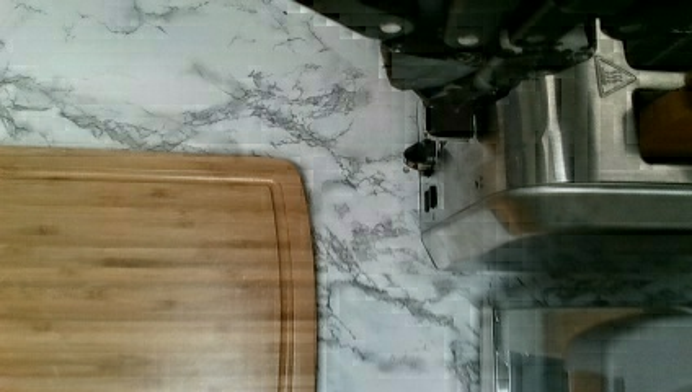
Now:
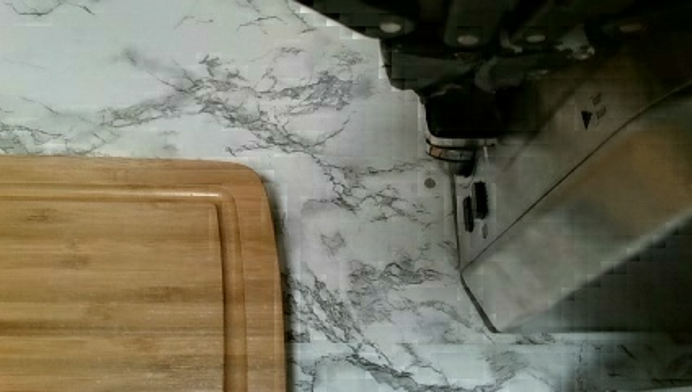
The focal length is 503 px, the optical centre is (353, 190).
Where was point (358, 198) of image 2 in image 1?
[358, 179]
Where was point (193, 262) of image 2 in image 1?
[257, 224]
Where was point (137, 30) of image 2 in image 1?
[201, 47]
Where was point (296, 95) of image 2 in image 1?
[316, 102]
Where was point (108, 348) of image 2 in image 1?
[211, 275]
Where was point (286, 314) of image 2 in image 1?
[314, 256]
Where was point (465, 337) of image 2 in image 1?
[421, 270]
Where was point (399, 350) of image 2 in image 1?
[380, 277]
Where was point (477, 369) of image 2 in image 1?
[427, 289]
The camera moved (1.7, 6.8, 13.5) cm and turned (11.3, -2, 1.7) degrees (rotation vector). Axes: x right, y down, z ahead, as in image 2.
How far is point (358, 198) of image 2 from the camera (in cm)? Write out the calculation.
In image 1: (358, 179)
Lens distortion: small
Without the rotation = (358, 179) rotated by (-11.3, 2, -1.7) degrees = (377, 279)
Disparity in y = 279 - 198 = 81 px
Pixels from centre = 279 - 190 = 89 px
Depth = (focal length · move down - pixels from centre · move ahead) / disparity = (503 · 6.8 - 89 · 13.5) / 81 = (3420.4 - 1201.5) / 81 = 2218.9 / 81 = 27.4 cm
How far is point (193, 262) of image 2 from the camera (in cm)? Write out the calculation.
In image 1: (257, 224)
Lens distortion: small
Without the rotation = (257, 224) rotated by (-11.3, 2, -1.7) degrees = (275, 329)
Disparity in x = 275 - 193 = 82 px
Pixels from centre = 275 - 353 = -78 px
Depth = (focal length · move right - pixels from centre · move ahead) / disparity = (503 · 1.7 - (-78) · 13.5) / 82 = (855.1 - (-1053)) / 82 = 1908.1 / 82 = 23.3 cm
